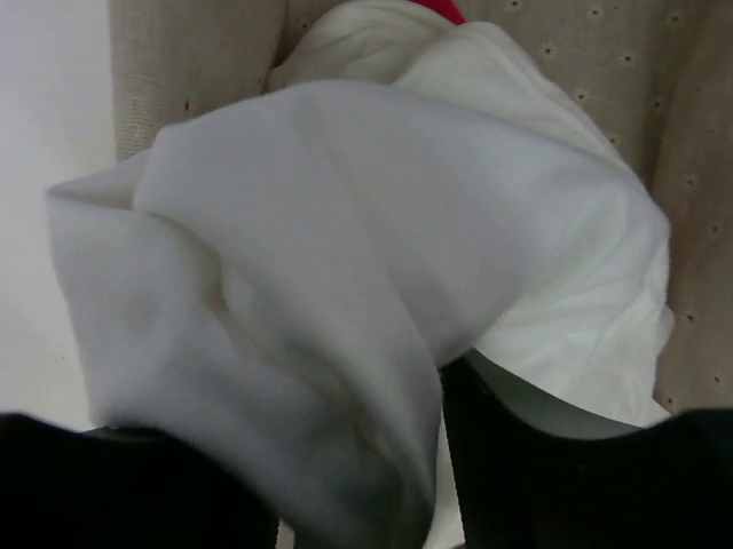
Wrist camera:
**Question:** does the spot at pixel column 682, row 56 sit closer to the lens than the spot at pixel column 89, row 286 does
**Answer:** No

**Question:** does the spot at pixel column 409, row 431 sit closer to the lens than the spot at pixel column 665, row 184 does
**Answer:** Yes

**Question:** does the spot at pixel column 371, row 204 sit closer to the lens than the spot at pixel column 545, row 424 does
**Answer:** No

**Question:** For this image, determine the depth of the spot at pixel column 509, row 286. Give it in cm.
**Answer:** Maybe 12.3 cm.

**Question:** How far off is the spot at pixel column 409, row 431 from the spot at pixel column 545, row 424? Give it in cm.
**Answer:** About 3.4 cm.

